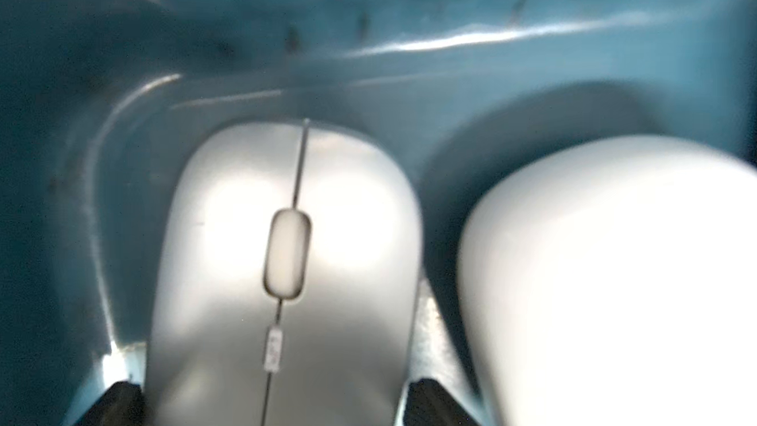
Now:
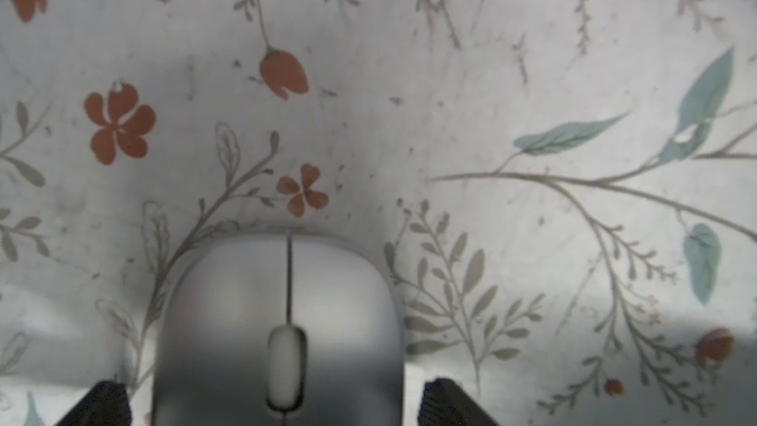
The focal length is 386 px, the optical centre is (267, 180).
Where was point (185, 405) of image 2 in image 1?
moved
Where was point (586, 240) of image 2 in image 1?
out of view
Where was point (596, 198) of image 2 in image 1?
out of view
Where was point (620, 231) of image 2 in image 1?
out of view
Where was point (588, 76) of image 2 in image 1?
out of view
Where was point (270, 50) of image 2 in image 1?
out of view
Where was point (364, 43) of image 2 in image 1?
out of view
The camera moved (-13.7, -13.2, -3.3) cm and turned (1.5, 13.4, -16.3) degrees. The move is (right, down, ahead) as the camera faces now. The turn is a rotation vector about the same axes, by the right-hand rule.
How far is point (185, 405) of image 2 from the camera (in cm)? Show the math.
Same point in image 1: it moved, so can't triangulate
Estimated depth ≈ 7.8 cm
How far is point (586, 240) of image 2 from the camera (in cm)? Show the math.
Same point in image 1: out of view, so can't triangulate
Estimated depth ≈ 10.2 cm
